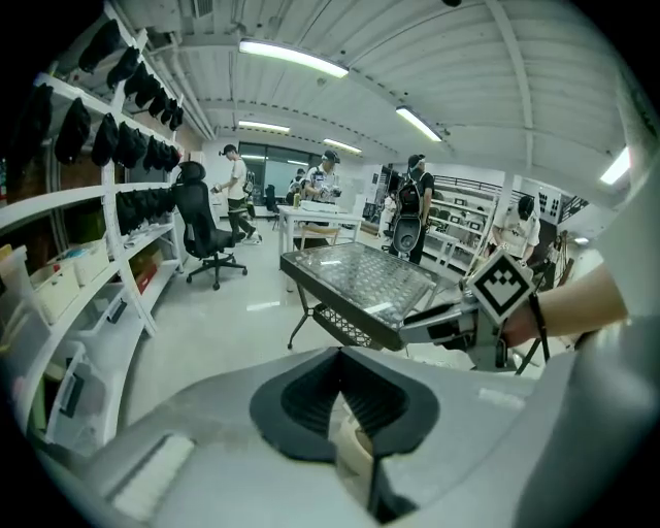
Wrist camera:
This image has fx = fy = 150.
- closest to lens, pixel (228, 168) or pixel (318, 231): Pixel (318, 231)
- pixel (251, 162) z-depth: 13.2 feet
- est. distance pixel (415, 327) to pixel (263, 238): 10.3 feet
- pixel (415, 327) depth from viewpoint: 0.7 feet
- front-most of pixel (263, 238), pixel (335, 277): Pixel (335, 277)
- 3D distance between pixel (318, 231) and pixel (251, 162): 15.5 feet
